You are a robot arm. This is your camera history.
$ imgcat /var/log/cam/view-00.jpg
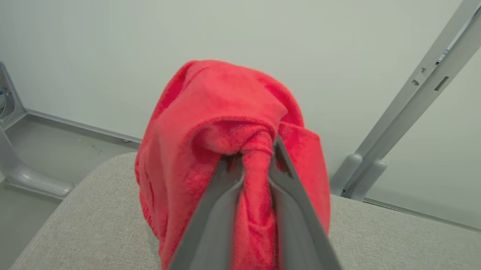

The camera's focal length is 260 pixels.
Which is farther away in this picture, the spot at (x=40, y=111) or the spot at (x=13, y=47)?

spot at (x=40, y=111)

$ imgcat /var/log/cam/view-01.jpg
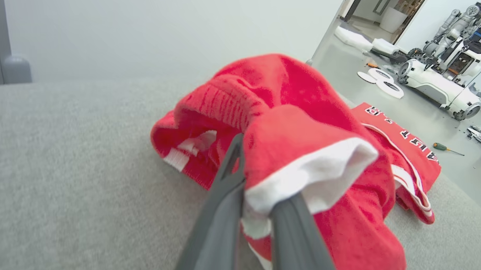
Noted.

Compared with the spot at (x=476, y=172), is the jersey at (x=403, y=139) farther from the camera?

no

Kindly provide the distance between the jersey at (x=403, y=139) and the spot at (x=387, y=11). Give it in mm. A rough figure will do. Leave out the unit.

5172

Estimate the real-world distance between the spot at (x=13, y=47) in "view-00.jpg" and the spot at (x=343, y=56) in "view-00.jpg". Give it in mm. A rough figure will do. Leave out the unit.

803

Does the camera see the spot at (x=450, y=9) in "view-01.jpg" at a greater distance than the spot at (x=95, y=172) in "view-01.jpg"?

yes

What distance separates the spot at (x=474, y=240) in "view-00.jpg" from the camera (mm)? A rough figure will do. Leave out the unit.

372

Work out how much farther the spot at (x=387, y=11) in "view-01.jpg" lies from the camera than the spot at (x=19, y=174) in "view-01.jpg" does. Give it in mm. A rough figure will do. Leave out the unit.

4228

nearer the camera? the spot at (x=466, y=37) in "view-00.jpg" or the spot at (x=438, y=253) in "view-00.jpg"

spot at (x=438, y=253) in "view-00.jpg"

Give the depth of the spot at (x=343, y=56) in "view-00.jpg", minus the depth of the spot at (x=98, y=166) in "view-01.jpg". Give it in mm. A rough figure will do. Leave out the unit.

299

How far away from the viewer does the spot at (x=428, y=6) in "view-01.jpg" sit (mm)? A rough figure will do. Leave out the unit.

3135

